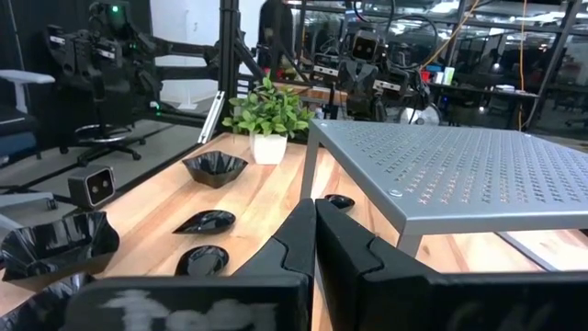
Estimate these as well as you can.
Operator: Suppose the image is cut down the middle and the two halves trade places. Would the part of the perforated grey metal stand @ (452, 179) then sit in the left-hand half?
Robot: yes
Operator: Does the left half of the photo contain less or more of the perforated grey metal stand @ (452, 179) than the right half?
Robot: less
